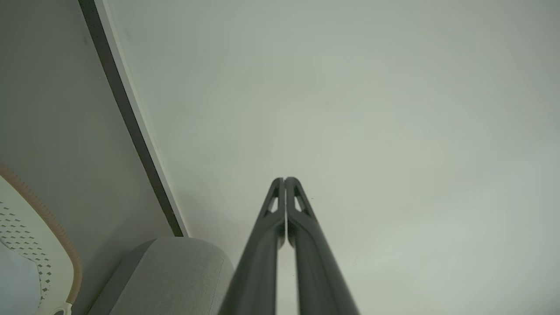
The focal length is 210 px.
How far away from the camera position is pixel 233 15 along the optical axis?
44.0 cm

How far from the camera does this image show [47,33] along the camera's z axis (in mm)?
368

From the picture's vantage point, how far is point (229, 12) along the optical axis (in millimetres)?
437

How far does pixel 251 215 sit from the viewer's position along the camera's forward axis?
75.1 cm
